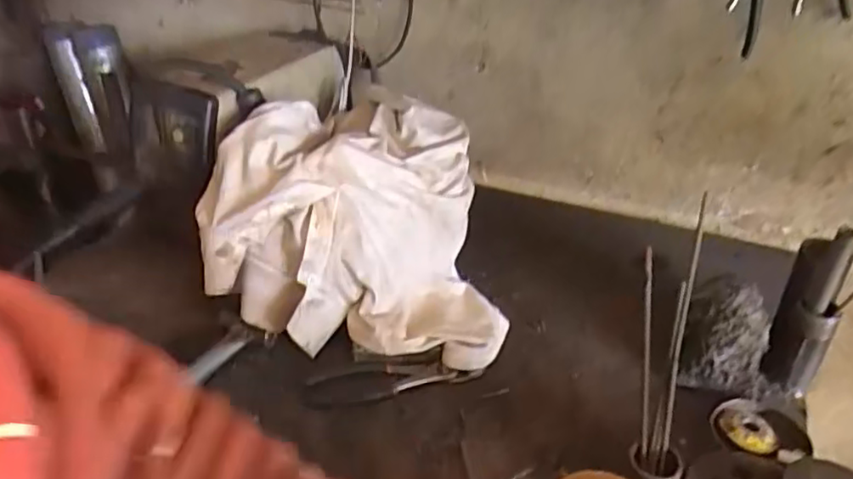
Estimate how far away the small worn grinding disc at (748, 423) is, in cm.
62.5
